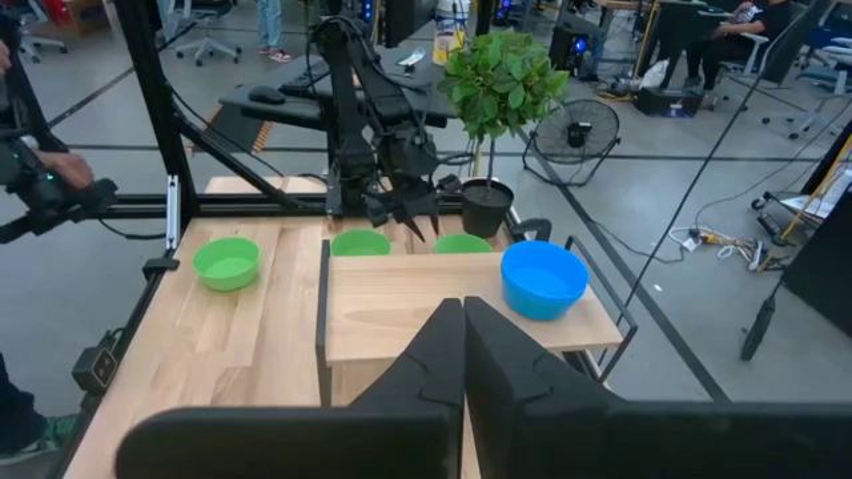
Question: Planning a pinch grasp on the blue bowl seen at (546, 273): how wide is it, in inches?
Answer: 4.5

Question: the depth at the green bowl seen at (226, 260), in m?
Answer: 0.829

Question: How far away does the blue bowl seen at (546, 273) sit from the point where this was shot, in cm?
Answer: 62.9

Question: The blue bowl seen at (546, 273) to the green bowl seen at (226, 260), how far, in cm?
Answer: 59.2

